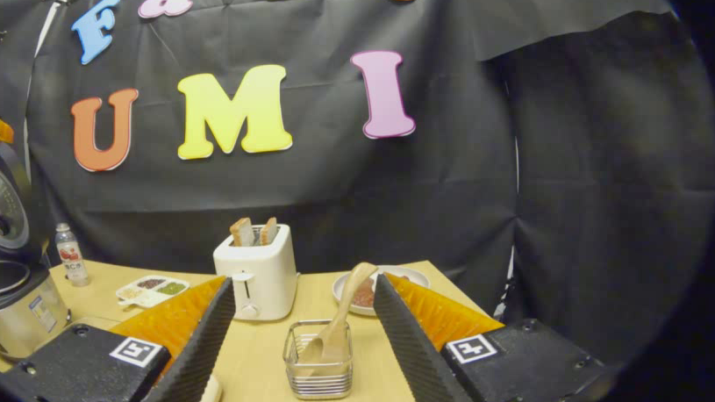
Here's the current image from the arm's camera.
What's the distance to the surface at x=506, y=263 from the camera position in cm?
93.9cm
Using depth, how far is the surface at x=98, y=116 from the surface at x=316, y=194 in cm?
78.8cm
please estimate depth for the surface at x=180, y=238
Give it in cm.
71.6cm
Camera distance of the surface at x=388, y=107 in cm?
76.1cm
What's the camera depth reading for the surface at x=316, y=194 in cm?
77.9cm
